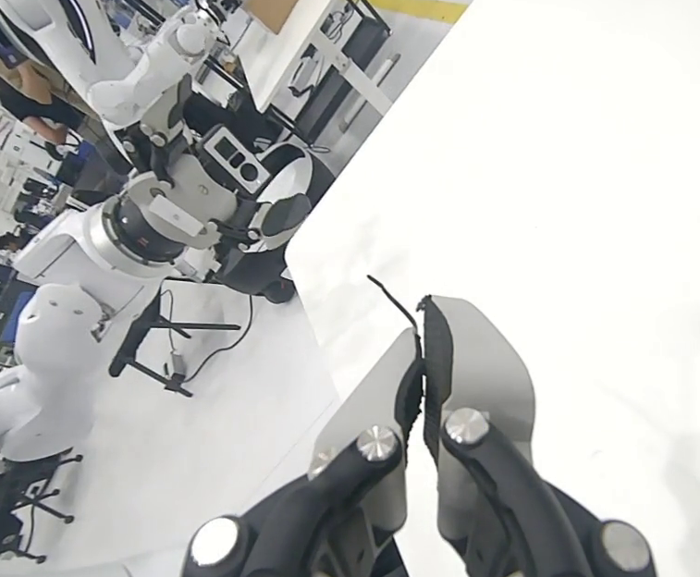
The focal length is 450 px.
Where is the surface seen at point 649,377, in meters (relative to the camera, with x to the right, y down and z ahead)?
(0.196, 0.057, 0.232)

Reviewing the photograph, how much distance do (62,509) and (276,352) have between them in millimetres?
3376

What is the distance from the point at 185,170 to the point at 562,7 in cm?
42.2

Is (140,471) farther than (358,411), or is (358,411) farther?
(140,471)

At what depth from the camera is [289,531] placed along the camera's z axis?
2.69 inches

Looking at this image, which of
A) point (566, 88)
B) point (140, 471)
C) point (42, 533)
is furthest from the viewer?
point (42, 533)

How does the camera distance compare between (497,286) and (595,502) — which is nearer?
(595,502)

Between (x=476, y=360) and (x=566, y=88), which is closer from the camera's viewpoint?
(x=476, y=360)

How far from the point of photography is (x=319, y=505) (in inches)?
2.86

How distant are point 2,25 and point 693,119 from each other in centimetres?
187.6

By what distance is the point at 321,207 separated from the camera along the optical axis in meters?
0.689

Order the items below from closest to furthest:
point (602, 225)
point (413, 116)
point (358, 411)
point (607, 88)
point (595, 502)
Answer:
point (358, 411), point (595, 502), point (602, 225), point (607, 88), point (413, 116)

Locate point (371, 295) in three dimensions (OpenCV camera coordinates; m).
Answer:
(0.035, 0.010, 0.497)

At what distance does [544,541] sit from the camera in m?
0.053

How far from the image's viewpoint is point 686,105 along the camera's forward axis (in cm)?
28.9

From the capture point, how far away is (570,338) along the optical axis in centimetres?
28.6

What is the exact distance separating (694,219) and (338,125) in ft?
8.082

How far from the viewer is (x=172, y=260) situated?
0.439 m

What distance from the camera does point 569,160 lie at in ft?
1.164

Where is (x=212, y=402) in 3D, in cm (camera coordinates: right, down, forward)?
(-75.4, 68.2, 255.6)

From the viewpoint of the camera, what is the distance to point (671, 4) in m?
0.337

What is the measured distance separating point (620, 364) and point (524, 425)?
0.732ft

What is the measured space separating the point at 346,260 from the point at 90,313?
0.281m
